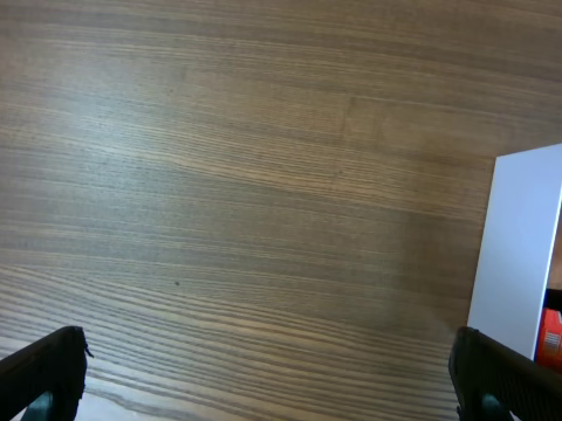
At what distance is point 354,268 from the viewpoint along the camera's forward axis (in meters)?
0.379

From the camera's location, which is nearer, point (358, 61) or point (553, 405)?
point (553, 405)

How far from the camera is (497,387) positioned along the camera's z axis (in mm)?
78

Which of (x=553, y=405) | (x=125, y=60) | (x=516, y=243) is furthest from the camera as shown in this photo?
(x=125, y=60)

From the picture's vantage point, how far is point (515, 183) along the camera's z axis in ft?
1.139

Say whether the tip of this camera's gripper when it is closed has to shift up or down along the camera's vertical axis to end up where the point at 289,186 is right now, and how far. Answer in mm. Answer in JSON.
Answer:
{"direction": "up", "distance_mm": 58}

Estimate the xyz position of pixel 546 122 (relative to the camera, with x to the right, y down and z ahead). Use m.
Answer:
(0.268, -0.089, 0.388)

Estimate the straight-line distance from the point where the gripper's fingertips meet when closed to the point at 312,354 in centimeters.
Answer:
30.4

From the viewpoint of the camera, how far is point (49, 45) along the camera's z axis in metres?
0.367

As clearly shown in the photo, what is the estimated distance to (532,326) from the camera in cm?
29.4

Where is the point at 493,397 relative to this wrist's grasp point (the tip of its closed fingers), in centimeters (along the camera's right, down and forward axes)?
(4.8, 0.5, -1.5)

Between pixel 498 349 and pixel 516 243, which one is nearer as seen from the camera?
pixel 498 349

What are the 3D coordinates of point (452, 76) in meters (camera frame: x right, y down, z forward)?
(0.172, -0.135, 0.384)

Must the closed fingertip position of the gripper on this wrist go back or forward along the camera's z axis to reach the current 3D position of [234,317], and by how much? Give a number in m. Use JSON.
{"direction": "forward", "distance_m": 0.278}

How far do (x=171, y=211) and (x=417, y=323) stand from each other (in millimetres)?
268

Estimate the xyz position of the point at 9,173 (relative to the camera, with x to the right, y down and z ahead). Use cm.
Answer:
(-26.7, -3.6, 36.4)

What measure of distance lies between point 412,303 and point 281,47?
0.940ft

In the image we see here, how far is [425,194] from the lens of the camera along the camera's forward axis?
1.253ft

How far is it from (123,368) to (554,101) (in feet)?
1.668

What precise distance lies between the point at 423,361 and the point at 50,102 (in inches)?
17.75

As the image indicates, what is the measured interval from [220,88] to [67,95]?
0.151m

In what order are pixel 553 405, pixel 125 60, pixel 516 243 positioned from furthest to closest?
pixel 125 60
pixel 516 243
pixel 553 405

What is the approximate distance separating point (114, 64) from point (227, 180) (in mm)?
161

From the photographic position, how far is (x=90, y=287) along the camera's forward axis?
0.367 metres

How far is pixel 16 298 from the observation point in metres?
0.364

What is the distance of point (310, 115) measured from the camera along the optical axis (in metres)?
0.378

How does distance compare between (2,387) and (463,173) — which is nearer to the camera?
(2,387)
